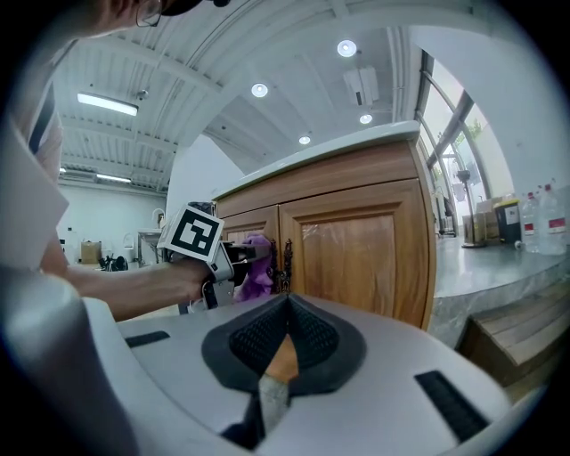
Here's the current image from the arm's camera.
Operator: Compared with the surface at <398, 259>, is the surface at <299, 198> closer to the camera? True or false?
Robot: false
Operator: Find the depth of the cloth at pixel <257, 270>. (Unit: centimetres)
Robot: 26.8
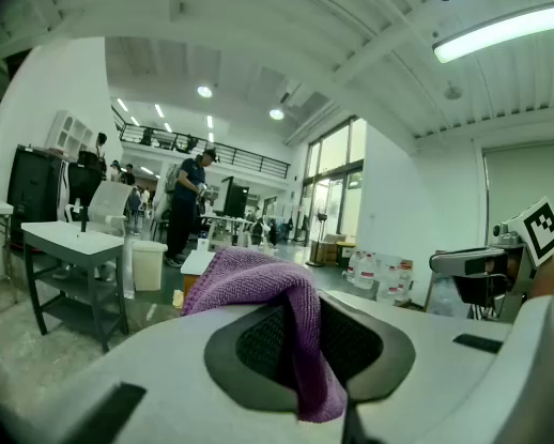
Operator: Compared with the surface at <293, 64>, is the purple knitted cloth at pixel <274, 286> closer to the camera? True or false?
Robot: true
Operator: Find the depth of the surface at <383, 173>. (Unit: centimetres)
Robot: 278.2
